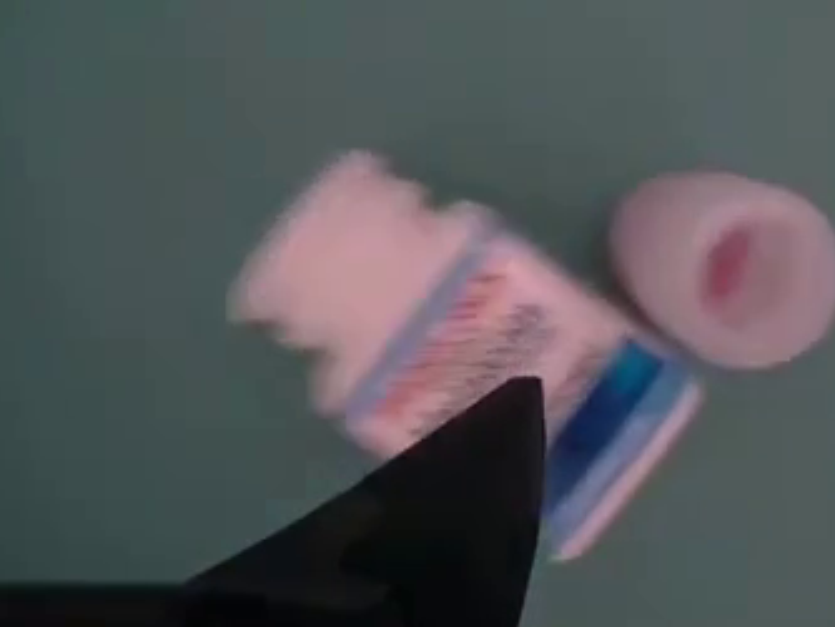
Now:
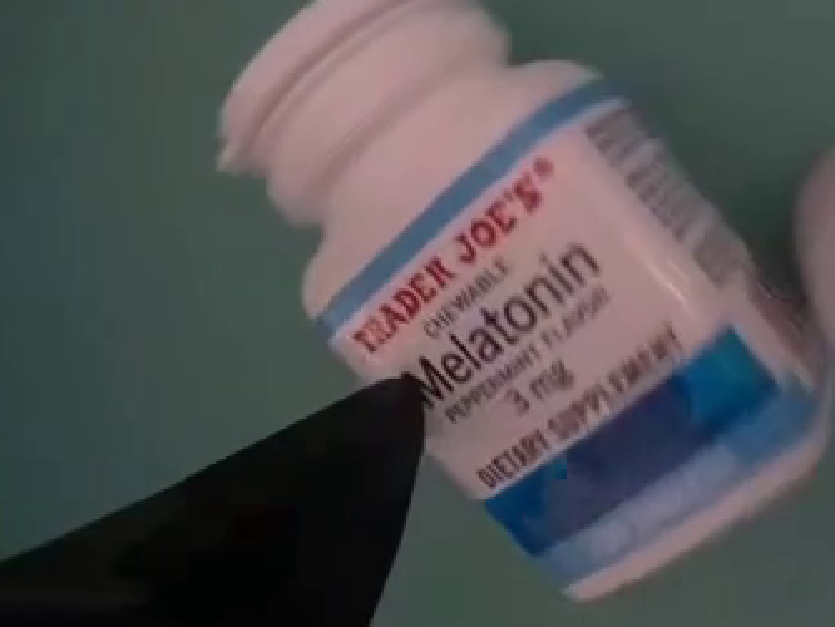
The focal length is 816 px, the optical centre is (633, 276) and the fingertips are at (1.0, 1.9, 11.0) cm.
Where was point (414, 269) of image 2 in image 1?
[417, 349]
